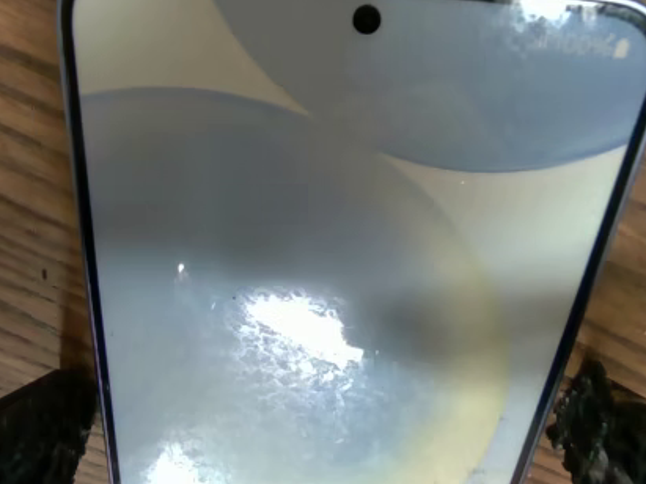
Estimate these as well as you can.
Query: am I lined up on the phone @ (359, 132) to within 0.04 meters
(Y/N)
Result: N
